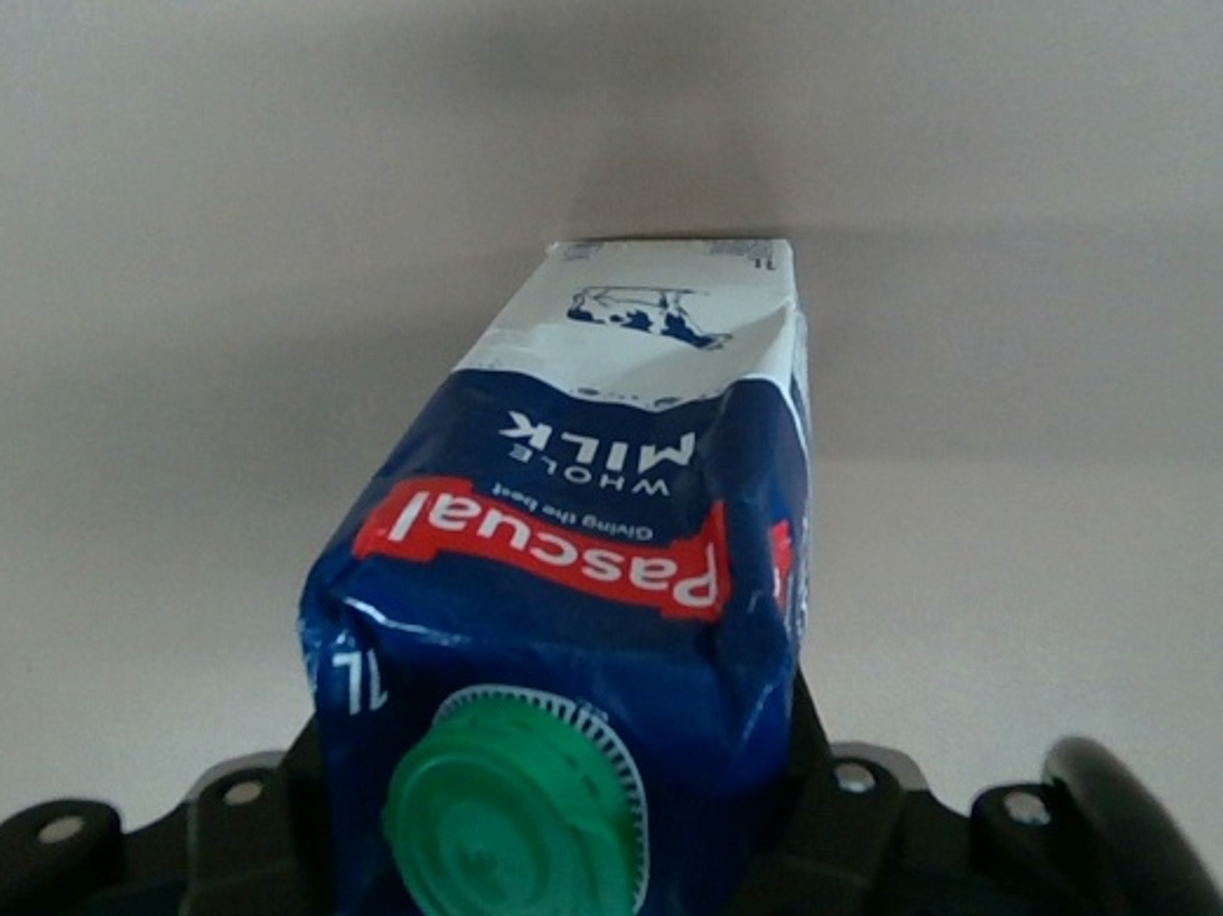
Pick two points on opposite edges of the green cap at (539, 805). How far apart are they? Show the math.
True span ≈ 3.3 cm
Edge pixels: (386, 805), (630, 805)
Span in the image = 630 − 386 = 244 px
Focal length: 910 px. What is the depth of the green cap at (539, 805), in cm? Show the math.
Depth = focal length × true span / span in the image = 910 × 3.3 / 244 = 12.3 cm
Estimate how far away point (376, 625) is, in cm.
12.4
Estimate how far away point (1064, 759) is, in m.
0.103
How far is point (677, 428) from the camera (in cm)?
17.8
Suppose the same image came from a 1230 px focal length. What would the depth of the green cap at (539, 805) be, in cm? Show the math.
Depth = focal length × true span / span in the image = 1230 × 3.3 / 244 = 16.6 cm
